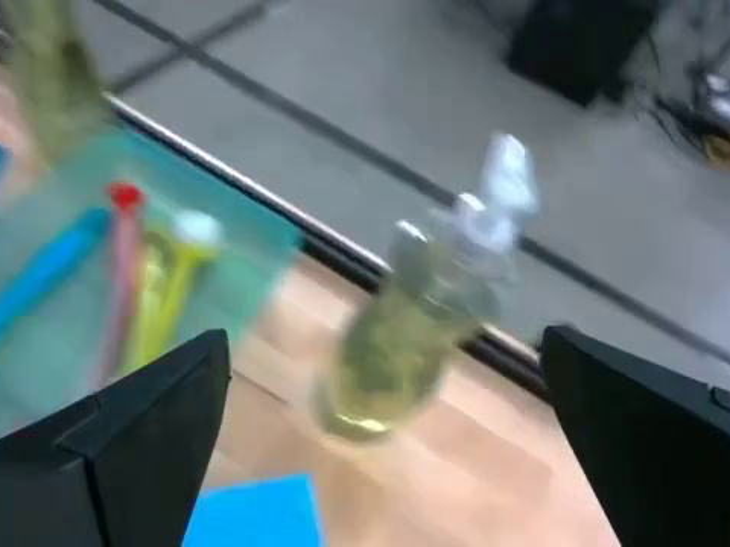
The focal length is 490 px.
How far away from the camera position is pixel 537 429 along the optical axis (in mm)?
419

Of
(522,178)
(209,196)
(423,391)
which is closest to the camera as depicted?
(522,178)

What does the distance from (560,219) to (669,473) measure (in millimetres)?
1972

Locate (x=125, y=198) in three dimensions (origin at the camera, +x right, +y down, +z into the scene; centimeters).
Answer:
(-20.6, -6.5, 41.7)

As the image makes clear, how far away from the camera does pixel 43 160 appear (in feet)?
1.371

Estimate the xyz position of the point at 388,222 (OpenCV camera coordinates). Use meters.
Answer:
(0.078, -0.172, 1.671)

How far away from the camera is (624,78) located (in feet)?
8.055

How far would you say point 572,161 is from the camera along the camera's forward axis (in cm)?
213.5

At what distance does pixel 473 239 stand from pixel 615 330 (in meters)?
1.649

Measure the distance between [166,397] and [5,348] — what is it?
35.3cm

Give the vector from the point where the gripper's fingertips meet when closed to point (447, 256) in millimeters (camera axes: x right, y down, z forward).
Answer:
(30, -26, 117)

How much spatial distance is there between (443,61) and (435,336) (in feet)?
7.703

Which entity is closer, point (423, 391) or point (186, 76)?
point (423, 391)

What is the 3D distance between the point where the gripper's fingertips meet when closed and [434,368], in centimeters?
18.5

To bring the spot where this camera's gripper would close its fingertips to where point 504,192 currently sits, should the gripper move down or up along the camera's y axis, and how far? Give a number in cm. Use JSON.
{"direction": "up", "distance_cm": 5.1}

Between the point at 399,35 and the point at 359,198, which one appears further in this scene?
the point at 399,35

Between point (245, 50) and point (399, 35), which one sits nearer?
point (245, 50)

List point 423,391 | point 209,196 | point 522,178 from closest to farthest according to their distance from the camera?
point 522,178
point 423,391
point 209,196

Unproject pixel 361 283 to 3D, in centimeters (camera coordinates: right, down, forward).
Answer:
(-0.4, 0.9, 45.1)

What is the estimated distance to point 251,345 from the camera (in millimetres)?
394

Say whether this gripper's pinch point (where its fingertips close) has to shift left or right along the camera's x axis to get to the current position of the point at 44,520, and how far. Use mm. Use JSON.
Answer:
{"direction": "left", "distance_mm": 40}

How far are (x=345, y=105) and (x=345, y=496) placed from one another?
71.60 inches

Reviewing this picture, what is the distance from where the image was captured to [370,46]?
225.2 cm

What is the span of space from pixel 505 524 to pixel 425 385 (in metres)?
0.152

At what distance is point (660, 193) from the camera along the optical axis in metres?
2.168

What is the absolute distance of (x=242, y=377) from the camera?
37.8cm

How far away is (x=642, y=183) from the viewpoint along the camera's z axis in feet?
7.145
